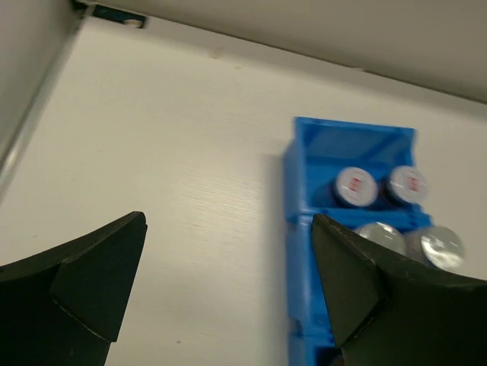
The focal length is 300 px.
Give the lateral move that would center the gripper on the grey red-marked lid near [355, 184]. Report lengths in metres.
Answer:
Best guess: 0.181 metres right.
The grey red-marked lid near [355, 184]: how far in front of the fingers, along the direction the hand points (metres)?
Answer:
Around 0.204 metres forward.
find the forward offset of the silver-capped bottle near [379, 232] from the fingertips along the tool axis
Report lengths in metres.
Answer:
0.109 metres forward.
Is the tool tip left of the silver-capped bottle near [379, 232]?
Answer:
yes
